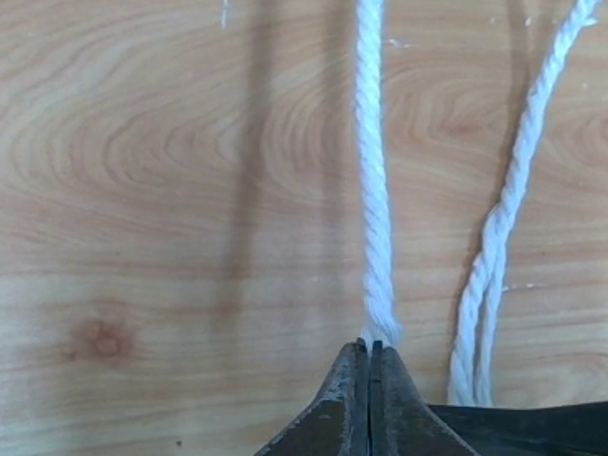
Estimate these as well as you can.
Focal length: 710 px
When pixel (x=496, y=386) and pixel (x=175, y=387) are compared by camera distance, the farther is pixel (x=496, y=386).
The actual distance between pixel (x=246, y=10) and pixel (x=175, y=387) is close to 10.9 cm.
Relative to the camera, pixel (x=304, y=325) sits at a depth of 20.7 cm.
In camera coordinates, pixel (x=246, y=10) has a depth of 21.3 cm.
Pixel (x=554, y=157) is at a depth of 24.3 cm.
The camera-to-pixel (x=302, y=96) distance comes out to 21.5 cm.
